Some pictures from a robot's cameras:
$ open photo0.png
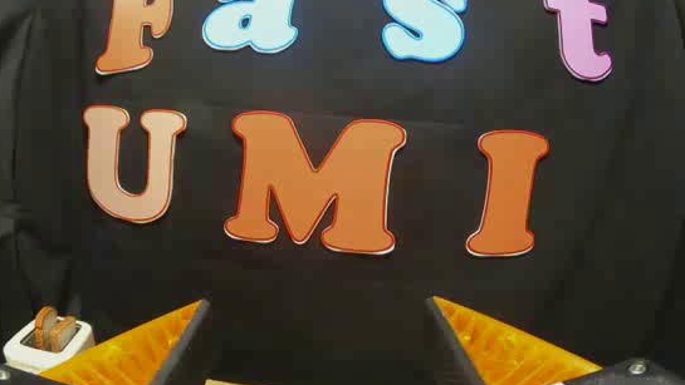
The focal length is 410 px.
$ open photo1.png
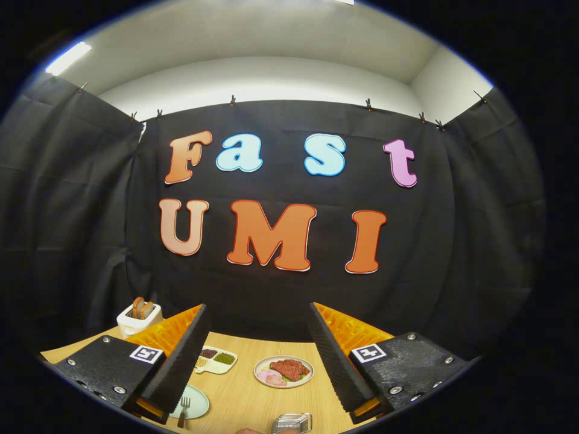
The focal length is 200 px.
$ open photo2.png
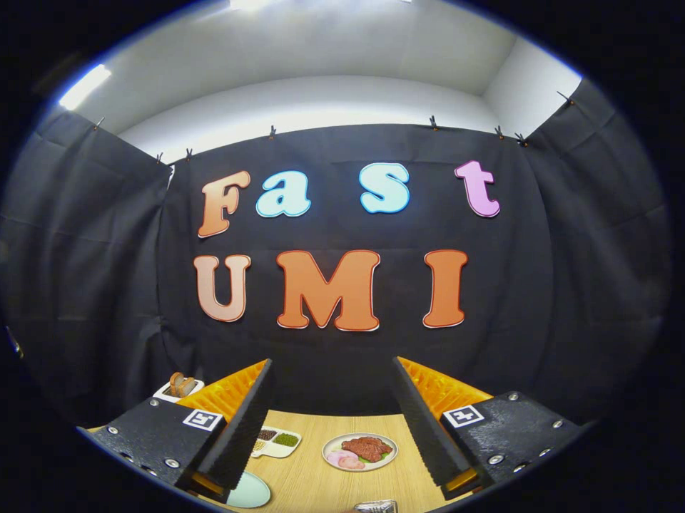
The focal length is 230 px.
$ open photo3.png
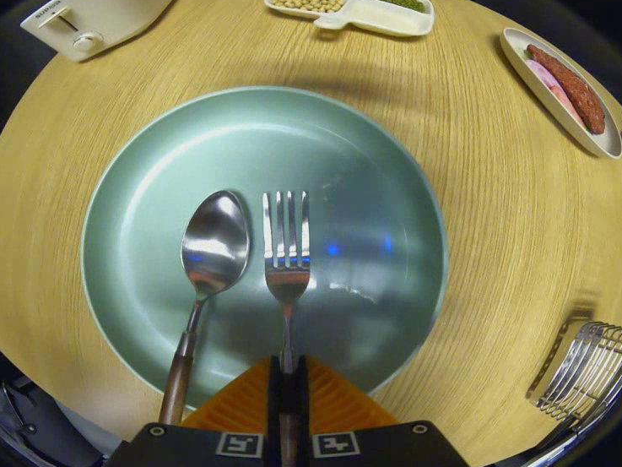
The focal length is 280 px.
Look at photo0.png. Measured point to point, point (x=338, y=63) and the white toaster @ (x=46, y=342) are 85.1 cm apart.
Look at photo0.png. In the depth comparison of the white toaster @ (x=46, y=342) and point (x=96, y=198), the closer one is the white toaster @ (x=46, y=342).
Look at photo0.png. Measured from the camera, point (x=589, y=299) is 81.7 cm away.
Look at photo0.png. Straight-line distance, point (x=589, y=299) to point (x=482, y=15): 78.8 cm.
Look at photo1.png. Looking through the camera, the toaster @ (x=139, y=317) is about 44.3 cm away.
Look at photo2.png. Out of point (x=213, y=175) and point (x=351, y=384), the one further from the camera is point (x=213, y=175).
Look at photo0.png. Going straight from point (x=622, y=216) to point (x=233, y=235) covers 88.1 cm.
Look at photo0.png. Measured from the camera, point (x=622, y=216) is 79.3 cm away.
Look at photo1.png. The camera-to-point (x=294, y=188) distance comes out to 82.6 cm.
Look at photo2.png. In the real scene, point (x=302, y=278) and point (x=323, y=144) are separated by 64.9 cm, point to point.
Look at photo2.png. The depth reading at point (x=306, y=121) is 97.3 cm.
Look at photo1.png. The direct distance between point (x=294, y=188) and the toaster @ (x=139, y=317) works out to 84.1 cm.
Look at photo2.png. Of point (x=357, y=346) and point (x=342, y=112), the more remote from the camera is point (x=342, y=112).
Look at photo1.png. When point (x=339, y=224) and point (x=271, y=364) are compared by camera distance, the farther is point (x=339, y=224).
